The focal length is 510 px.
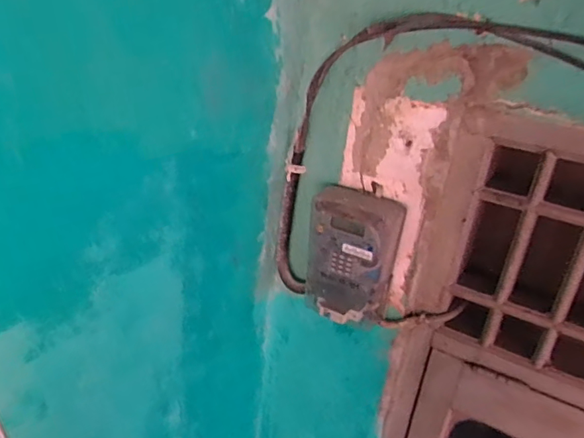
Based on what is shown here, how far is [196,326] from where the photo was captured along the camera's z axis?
79.1 centimetres

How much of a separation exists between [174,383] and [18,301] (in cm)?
34.0

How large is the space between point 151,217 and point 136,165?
75 mm

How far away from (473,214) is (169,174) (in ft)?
1.43

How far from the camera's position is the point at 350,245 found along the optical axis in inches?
30.05

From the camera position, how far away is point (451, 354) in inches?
31.83

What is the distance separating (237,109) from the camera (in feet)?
2.35

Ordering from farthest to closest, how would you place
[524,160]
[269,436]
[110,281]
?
1. [269,436]
2. [524,160]
3. [110,281]

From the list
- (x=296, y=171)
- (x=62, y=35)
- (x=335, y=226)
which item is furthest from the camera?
(x=296, y=171)

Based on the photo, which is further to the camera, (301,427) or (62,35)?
(301,427)

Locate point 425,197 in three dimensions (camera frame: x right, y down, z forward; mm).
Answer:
(199, -31, 758)

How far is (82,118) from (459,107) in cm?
47.6

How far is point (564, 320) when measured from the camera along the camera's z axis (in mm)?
698

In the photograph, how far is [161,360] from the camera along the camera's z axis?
0.75m

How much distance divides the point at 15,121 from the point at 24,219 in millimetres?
91

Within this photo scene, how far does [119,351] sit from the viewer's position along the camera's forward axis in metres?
0.67

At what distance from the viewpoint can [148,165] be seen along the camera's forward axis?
615mm

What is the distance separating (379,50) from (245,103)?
20.2 centimetres

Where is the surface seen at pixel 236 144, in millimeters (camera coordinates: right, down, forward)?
(-79, -105, 738)

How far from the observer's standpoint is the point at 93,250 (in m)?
0.58

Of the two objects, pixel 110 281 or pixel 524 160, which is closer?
pixel 110 281

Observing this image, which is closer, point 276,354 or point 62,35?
point 62,35

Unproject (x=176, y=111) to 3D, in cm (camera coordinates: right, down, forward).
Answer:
(-13.8, -12.7, 62.6)
